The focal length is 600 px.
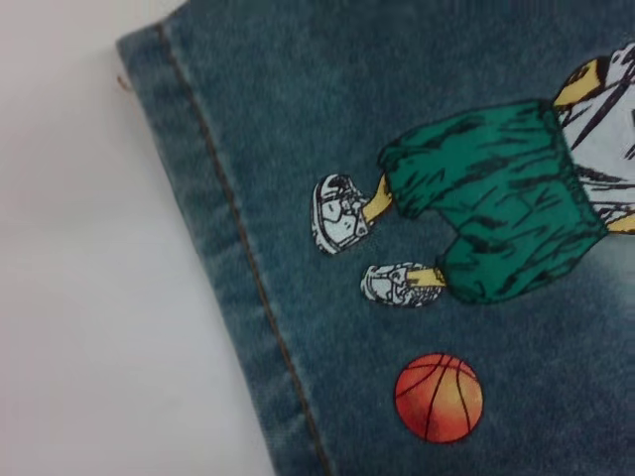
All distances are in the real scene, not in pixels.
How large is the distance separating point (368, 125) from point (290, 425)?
10.1 cm

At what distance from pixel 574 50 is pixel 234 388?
0.153m

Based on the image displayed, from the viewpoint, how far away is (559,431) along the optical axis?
0.616 feet

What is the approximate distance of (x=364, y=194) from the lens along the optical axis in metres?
0.196

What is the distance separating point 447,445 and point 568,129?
106 millimetres

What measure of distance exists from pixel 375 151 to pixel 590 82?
69 mm

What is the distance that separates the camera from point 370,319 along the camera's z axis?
0.641 ft

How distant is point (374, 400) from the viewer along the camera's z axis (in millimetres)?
195

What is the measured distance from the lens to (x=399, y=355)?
195 mm

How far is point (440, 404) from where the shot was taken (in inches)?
7.60

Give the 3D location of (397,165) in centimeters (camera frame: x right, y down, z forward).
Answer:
(2.8, -2.4, 19.4)

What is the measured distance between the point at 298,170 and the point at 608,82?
0.099 meters

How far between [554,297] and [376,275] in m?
0.055

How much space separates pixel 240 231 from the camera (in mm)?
198

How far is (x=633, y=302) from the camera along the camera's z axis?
0.612 ft

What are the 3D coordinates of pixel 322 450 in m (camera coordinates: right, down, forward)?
(0.004, 0.068, 0.195)

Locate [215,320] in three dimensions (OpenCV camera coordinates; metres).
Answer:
(-0.032, 0.027, 0.203)

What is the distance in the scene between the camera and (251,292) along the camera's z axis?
0.651ft
